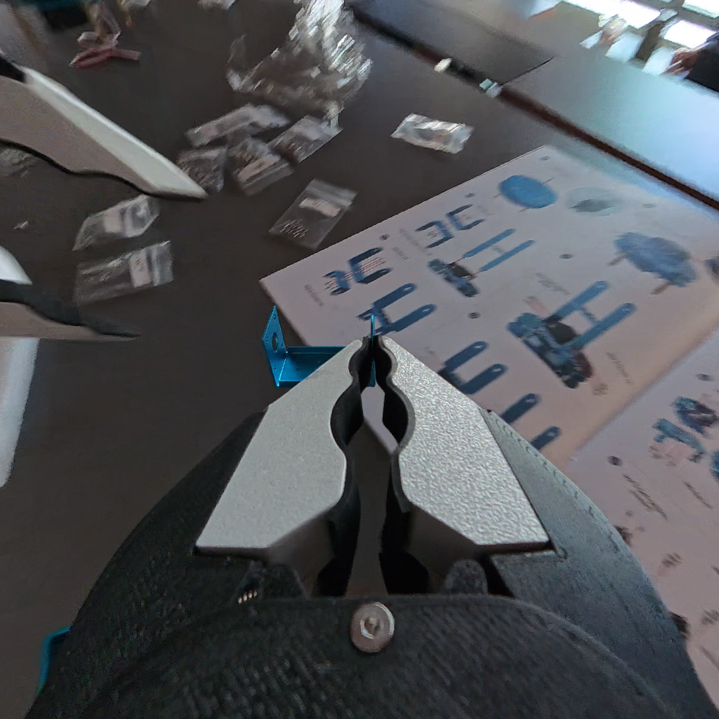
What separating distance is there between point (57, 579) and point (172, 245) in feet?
0.689

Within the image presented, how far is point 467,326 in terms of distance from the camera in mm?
223

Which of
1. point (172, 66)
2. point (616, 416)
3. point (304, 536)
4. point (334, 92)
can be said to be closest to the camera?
point (304, 536)

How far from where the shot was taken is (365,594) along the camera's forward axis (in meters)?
0.160

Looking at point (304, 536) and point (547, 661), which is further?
point (304, 536)

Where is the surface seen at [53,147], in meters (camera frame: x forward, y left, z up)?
(0.132, 0.102, 0.071)

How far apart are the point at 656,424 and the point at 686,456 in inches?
0.79

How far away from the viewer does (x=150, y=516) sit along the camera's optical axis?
2.79 inches

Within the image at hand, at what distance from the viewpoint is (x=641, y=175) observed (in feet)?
1.005

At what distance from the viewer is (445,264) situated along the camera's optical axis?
10.04 inches

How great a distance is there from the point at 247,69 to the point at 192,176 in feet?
0.588

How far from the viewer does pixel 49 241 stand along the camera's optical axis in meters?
0.281

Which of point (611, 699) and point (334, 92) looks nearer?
point (611, 699)

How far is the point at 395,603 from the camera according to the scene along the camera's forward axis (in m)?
0.051

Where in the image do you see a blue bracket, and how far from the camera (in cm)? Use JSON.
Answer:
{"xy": [293, 358], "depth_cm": 16.6}

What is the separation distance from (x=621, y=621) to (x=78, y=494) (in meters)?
0.226

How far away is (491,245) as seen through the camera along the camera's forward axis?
263mm

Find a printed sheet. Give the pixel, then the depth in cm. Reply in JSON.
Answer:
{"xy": [532, 295], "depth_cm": 23.2}

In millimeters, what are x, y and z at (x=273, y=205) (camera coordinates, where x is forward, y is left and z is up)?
(295, 66, 120)
